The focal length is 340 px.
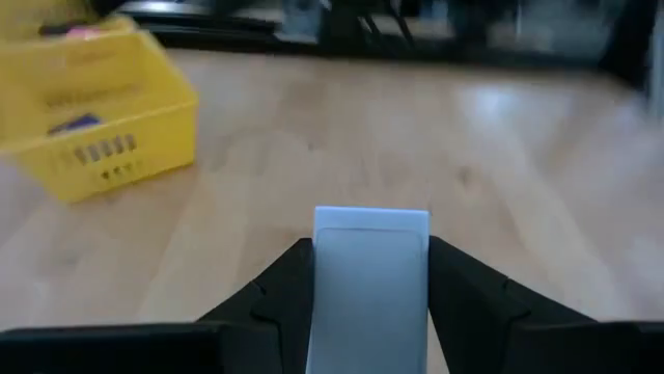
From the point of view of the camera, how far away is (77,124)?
0.259m

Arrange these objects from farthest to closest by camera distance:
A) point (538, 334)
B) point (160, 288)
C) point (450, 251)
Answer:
point (160, 288) > point (450, 251) > point (538, 334)

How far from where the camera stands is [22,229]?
0.209 meters

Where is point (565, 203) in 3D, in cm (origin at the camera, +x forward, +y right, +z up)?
(25.1, 17.4, -0.9)

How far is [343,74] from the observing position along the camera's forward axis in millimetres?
387

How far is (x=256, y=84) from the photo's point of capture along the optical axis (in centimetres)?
35.8

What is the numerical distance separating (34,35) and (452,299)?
1.605 ft

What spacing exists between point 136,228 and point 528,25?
0.565 meters

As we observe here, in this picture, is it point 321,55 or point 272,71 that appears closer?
point 272,71

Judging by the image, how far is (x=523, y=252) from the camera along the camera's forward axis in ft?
0.706

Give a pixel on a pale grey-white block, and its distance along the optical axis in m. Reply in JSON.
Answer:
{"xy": [370, 281], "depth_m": 0.096}

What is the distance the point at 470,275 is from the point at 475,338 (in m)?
0.013

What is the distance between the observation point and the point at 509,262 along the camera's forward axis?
210 millimetres

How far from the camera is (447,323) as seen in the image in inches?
3.27

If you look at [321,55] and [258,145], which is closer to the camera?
[258,145]

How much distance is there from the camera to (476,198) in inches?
9.83

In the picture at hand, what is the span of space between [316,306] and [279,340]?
0.114 feet

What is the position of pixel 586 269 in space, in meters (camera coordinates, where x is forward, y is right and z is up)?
(0.208, 0.158, -0.049)
